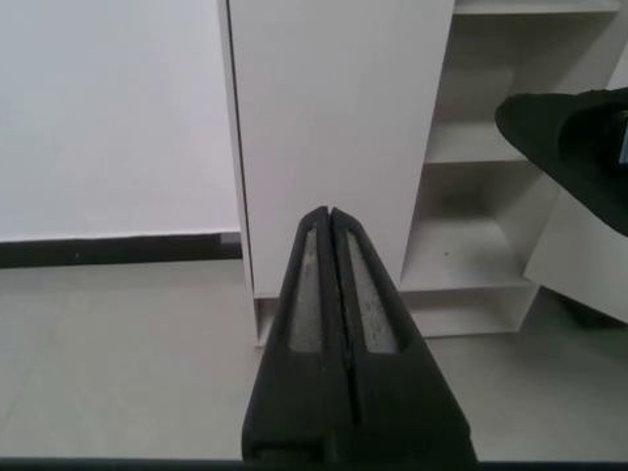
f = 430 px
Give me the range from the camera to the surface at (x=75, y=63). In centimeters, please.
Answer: 66.1 cm
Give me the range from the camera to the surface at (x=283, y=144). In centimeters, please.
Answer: 51.2 cm
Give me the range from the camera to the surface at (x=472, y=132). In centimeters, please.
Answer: 68.6 cm
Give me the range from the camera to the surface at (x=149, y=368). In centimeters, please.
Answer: 70.2 cm
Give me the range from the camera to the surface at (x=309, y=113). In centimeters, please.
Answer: 49.4 cm
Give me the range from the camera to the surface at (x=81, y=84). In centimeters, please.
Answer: 67.9 cm
